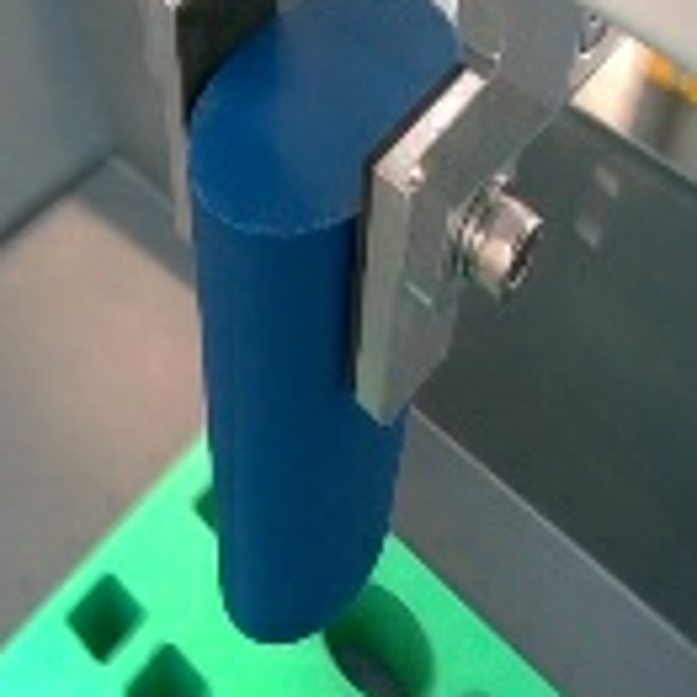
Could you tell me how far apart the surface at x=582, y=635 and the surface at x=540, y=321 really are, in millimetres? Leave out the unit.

119

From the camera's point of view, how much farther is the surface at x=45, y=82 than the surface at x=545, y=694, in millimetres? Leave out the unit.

197

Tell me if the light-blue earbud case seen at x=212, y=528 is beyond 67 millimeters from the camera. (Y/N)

not in this picture

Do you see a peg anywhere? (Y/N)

Y

